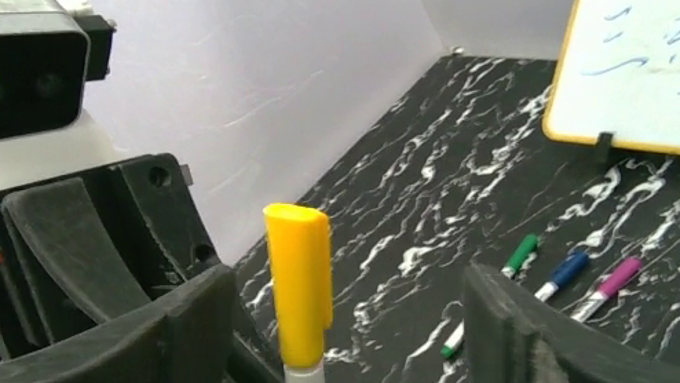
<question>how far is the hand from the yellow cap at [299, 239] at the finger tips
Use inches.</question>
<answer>1.2 inches</answer>
